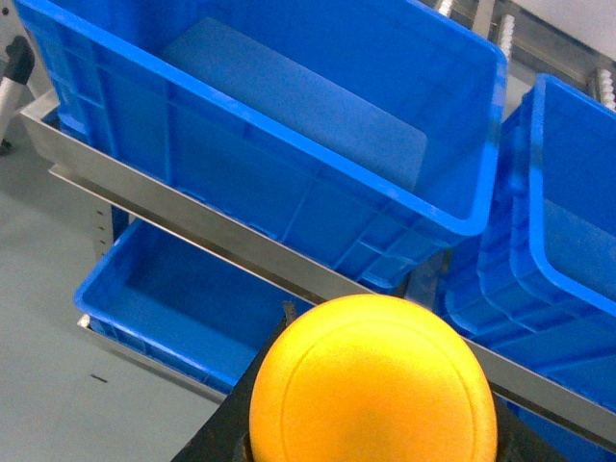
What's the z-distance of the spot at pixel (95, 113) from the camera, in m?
Close to 0.354 metres.
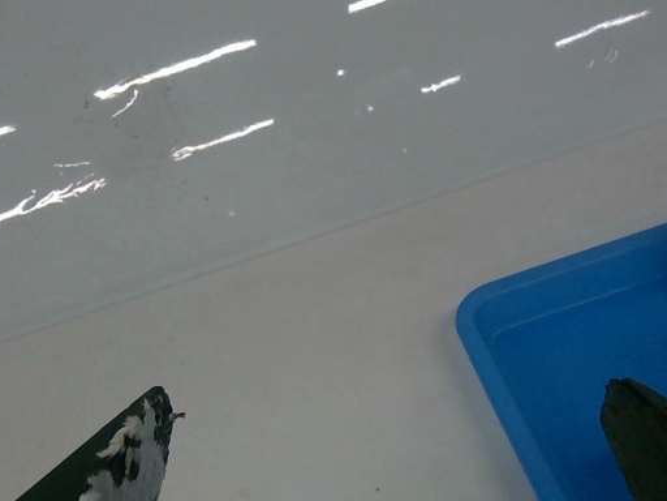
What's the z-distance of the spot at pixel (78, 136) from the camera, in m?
Close to 0.499 metres.
